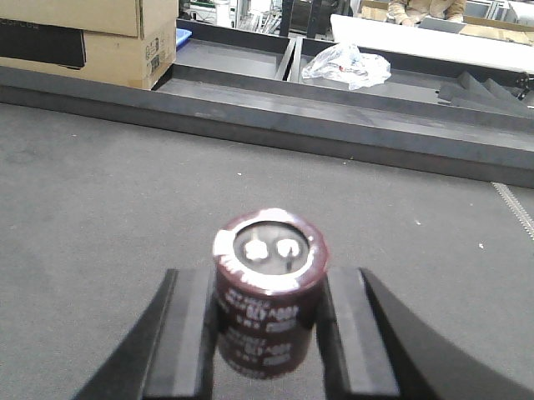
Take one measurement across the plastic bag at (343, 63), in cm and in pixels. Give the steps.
Real size ≈ 27.3 cm
Opposite edges: (315, 57), (389, 75)
Size in the image = √((389 - 315)² + (75 - 57)²) = 76 px
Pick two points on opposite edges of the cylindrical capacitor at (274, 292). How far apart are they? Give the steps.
Real size ≈ 2.7 cm
Opposite edges: (217, 296), (321, 290)
Size in the image = √((321 - 217)² + (296 - 290)²) = 104 px
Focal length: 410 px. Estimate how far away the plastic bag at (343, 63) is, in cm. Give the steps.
Depth = focal length · real size / size in the image = 410 · 27.3 / 76 = 147.3 cm
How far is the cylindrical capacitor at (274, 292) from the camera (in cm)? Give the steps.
Depth = focal length · real size / size in the image = 410 · 2.7 / 104 = 10.6 cm
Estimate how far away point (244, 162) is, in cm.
75.6
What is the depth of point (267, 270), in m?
0.106
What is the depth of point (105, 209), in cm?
60.2
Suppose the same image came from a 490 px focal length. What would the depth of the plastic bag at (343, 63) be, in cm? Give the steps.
Depth = focal length · real size / size in the image = 490 · 27.3 / 76 = 176.0 cm
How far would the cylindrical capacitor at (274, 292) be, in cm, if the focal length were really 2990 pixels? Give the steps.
Depth = focal length · real size / size in the image = 2990 · 2.7 / 104 = 77.6 cm
